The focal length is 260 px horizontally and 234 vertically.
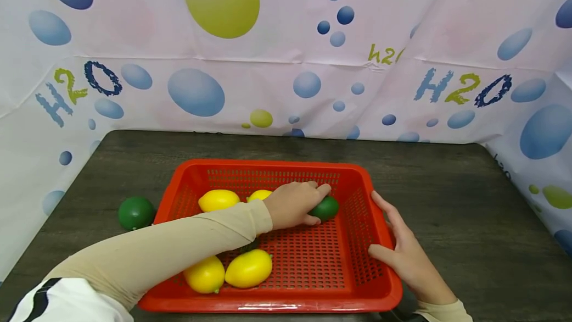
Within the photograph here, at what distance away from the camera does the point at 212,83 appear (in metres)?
0.56

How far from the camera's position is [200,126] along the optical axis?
2.137ft

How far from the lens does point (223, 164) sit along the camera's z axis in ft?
1.61

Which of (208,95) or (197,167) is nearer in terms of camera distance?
(197,167)

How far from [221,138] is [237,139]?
0.143 ft

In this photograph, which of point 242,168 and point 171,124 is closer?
point 242,168

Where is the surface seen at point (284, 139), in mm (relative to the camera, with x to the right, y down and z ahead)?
(-4, -62, 686)

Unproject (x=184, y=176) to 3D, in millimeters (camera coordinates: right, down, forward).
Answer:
(-177, 29, 451)

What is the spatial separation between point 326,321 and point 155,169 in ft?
1.58

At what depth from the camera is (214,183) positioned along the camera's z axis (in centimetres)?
50.4

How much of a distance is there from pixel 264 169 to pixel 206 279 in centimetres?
23.0

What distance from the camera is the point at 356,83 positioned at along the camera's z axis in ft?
1.80

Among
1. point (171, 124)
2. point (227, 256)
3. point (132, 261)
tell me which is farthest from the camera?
point (171, 124)

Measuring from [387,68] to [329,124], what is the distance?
19.2cm

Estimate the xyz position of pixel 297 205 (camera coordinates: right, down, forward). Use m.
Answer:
(0.018, 0.077, 0.400)

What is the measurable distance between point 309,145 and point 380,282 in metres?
0.41

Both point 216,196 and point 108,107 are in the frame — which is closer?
point 216,196

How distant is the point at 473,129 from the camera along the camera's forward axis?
662mm

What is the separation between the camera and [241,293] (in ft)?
1.28

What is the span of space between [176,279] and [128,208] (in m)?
0.17

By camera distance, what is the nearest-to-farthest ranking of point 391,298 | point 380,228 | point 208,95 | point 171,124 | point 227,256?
point 391,298 < point 380,228 < point 227,256 < point 208,95 < point 171,124

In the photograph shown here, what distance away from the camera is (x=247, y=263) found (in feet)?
1.30

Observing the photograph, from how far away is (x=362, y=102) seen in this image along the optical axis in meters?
0.58
